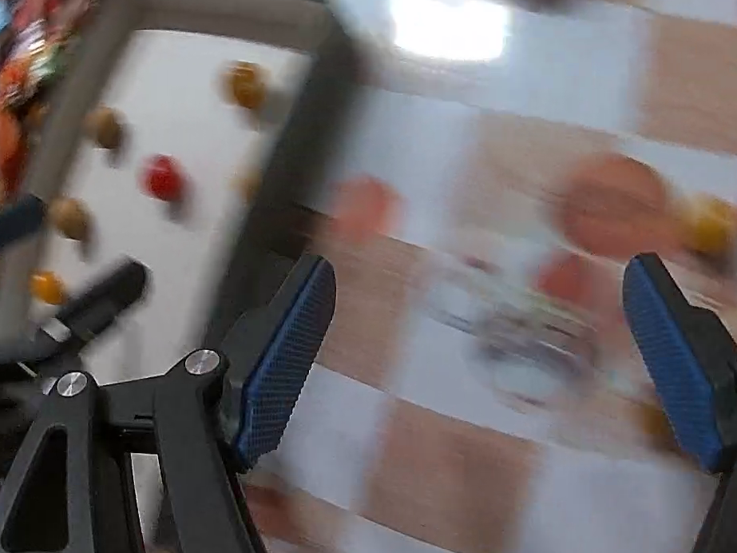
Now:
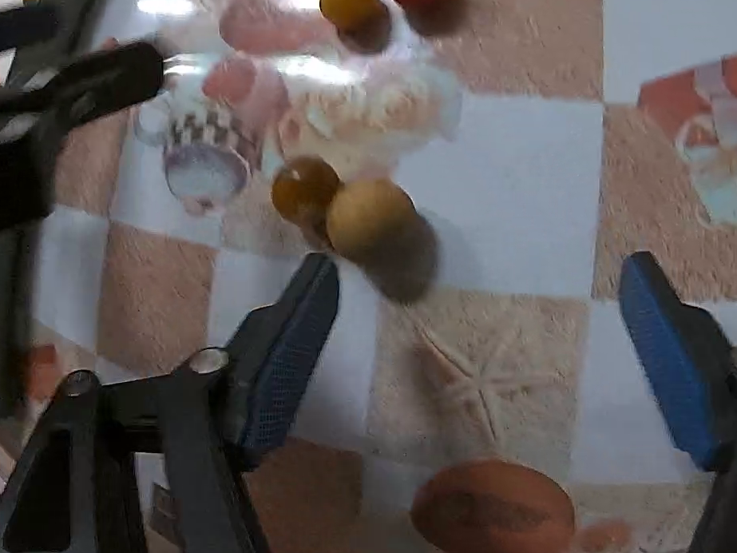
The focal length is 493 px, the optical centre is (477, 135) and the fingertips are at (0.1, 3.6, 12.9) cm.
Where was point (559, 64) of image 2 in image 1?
out of view
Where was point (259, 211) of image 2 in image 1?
[608, 419]
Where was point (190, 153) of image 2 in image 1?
[521, 352]
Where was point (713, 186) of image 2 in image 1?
out of view
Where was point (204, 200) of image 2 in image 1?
[531, 398]
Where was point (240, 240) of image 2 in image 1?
[581, 441]
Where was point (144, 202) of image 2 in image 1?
[453, 390]
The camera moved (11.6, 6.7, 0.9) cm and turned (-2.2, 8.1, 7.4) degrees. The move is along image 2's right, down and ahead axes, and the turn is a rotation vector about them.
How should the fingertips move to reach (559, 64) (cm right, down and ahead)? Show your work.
Match in image 1: out of view, so can't triangulate
Depth by eye: about 16.6 cm
Right of the camera = (x - centre x) * depth / focal length = (559 - 477) * 16.6 / 493 = 2.8 cm
Down from the camera = (y - centre y) * depth / focal length = (64 - 135) * 16.6 / 493 = -2.4 cm
Offset = (right, down, depth) - fingertips = (2.8, -2.4, 16.6) - (0.1, 3.6, 12.9) = (2.7, -6.0, 3.7) cm
Would the fingertips close on that exact spot? no
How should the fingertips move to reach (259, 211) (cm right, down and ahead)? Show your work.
Match in image 1: (608, 419)
Lens distortion: too large to triangulate
Depth by eye: about 16.3 cm
Right of the camera: about -7.8 cm
Down from the camera: about 2.7 cm
Offset = (right, down, depth) - fingertips = (-7.8, 2.7, 16.3) - (0.1, 3.6, 12.9) = (-7.9, -0.9, 3.4) cm
Would the fingertips close on that exact spot? no
